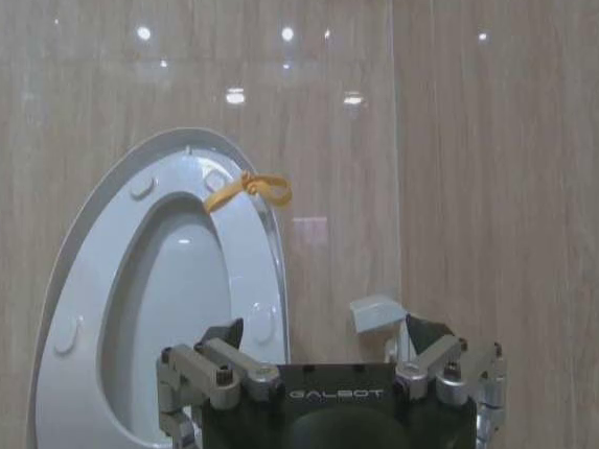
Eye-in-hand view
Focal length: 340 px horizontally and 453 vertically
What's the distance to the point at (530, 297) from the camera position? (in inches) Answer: The camera is 16.1in from the point at (530, 297).
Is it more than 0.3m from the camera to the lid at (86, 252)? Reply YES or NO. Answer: YES
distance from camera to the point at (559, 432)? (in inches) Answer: 14.4in, roughly.
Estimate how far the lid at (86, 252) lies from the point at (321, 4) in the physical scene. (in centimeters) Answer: 75.9cm
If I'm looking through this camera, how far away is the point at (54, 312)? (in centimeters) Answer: It's roughly 57.7cm from the lens.
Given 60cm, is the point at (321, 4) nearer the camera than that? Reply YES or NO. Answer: NO
